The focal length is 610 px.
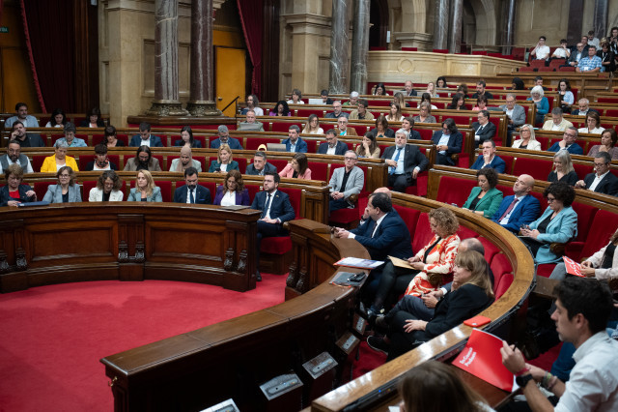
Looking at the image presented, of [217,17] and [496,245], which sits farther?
[217,17]

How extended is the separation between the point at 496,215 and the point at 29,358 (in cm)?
374

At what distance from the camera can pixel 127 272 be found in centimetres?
543

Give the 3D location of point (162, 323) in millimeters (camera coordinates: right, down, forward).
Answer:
(-1059, 850, 4453)

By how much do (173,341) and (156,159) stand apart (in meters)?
5.11

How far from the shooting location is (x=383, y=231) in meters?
4.47

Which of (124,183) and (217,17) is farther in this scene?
(217,17)

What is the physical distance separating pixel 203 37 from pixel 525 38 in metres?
14.5

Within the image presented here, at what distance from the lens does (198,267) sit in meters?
5.40

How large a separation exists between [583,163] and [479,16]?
15966mm

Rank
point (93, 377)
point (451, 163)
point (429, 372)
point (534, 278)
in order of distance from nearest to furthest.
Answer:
point (429, 372)
point (534, 278)
point (93, 377)
point (451, 163)

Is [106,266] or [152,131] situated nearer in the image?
[106,266]

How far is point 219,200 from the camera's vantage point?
5988mm

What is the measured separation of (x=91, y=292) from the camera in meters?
5.11

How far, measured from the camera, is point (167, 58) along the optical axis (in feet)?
31.3

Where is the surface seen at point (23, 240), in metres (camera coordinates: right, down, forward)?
(-2.37, 0.28, 5.10)

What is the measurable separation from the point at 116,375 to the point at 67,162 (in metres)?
5.45

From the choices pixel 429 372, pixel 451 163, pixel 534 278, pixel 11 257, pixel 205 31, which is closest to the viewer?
pixel 429 372

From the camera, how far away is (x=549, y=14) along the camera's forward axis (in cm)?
2022

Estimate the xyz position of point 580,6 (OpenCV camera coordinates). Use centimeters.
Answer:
(847, -621, 1916)

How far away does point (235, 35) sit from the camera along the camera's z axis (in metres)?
13.5

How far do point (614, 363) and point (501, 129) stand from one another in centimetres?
746

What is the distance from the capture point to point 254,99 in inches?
410
